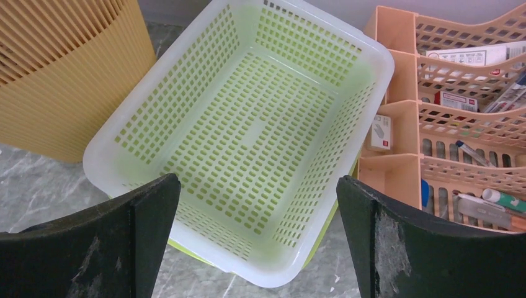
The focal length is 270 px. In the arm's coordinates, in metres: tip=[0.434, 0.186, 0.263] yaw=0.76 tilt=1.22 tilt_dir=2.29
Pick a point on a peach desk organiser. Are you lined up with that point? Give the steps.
Peach desk organiser: pixel (424, 156)
Spot straight below the gripper: (249, 221)
Offset right in the picture ≈ 0.226 m
Offset up in the picture ≈ 0.075 m
Picture right, in the arm's axes = (cos(yaw), sin(yaw)) = (cos(0.76), sin(0.76)) = (0.725, 0.689)
Picture up, in the arm's axes = (-sin(yaw), cos(yaw)) = (-0.689, 0.725)
Move = offset right * picture right + offset up * picture up = 0.226 * (0.725, 0.689) + 0.075 * (-0.689, 0.725) = (0.112, 0.210) m
Target = tip + move = (0.434, 0.186) + (0.112, 0.210) = (0.546, 0.396) m
Distance to move = sqrt(0.112^2 + 0.210^2) = 0.238 m
Lined up (within 0.02 m)? 0.238 >= 0.02, so no
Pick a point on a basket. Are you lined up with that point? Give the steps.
Basket: pixel (245, 115)
Spot straight below the gripper: (249, 221)
Offset right in the picture ≈ -0.008 m
Offset up in the picture ≈ 0.162 m
Picture right, in the arm's axes = (cos(yaw), sin(yaw)) = (cos(0.76), sin(0.76)) = (0.725, 0.689)
Picture up, in the arm's axes = (-sin(yaw), cos(yaw)) = (-0.689, 0.725)
Move = offset right * picture right + offset up * picture up = -0.008 * (0.725, 0.689) + 0.162 * (-0.689, 0.725) = (-0.117, 0.112) m
Target = tip + move = (0.434, 0.186) + (-0.117, 0.112) = (0.317, 0.298) m
Distance to move = sqrt((-0.117)^2 + 0.112^2) = 0.162 m
Lined up (within 0.02 m)? 0.162 >= 0.02, so no
